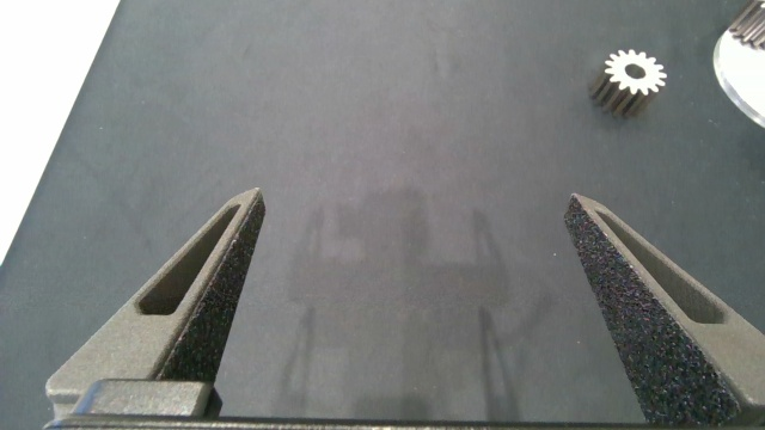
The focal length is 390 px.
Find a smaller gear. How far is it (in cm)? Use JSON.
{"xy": [625, 87], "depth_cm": 27.0}
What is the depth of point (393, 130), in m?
0.29
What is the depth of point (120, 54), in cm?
32.1
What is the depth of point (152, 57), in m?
0.32
